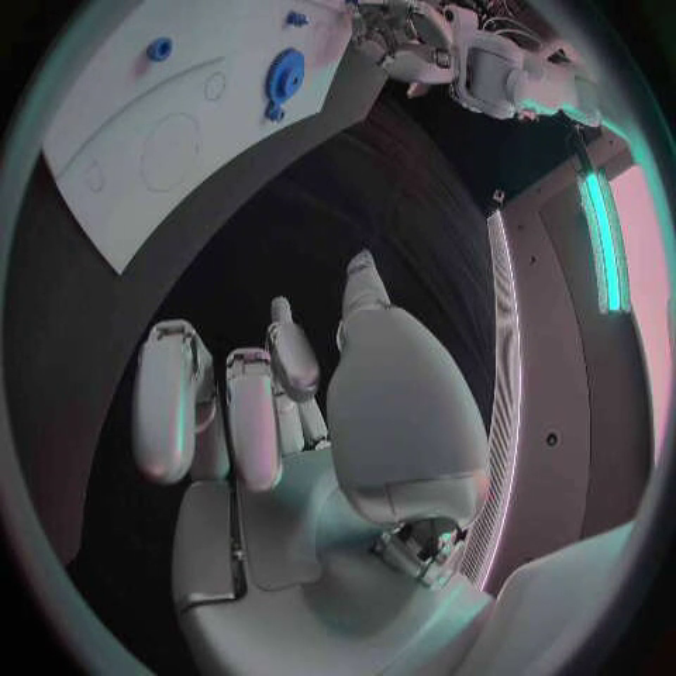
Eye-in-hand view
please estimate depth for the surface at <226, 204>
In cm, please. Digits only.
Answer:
23.7
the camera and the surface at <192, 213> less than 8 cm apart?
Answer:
no
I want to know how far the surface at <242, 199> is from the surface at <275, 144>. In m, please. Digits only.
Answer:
0.092
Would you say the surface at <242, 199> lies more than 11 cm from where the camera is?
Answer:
yes
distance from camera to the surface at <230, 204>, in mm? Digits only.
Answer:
246
